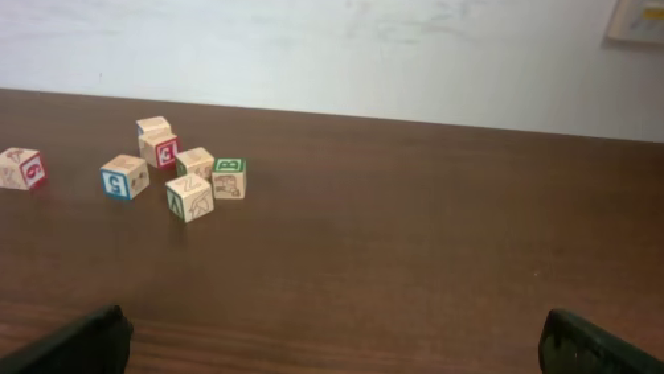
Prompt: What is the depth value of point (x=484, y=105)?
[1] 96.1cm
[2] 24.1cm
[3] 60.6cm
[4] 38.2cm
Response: 3

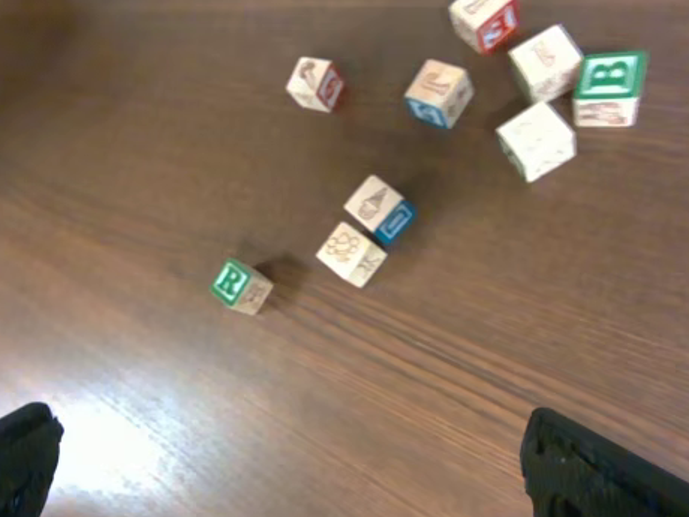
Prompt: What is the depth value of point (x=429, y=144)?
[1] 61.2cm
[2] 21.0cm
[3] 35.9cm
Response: 3

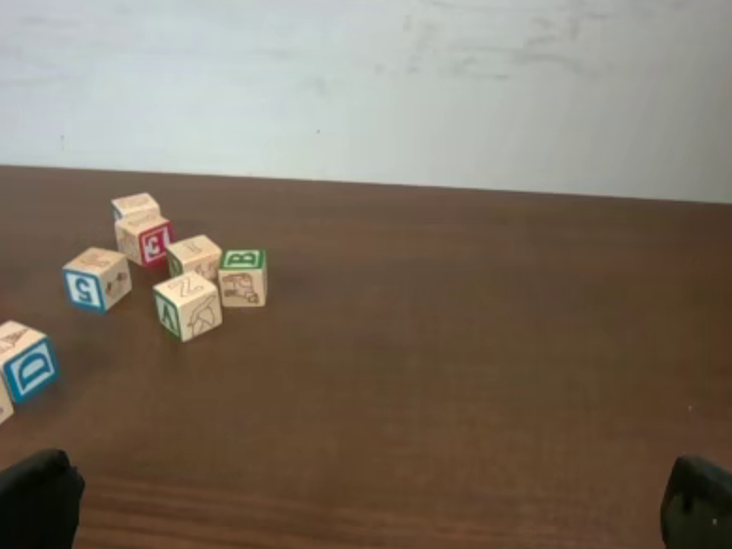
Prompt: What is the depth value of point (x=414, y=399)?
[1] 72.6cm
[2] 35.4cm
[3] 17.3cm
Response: 2

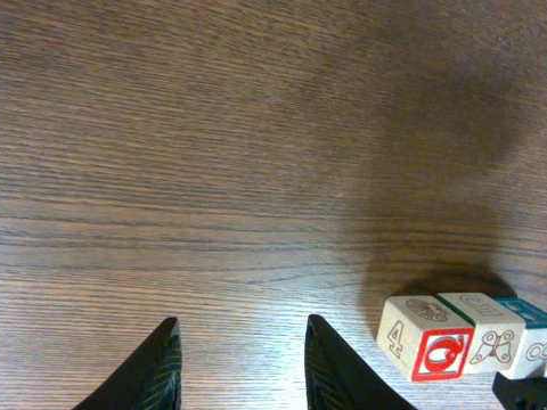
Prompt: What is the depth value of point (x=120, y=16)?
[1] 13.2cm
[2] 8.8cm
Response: 1

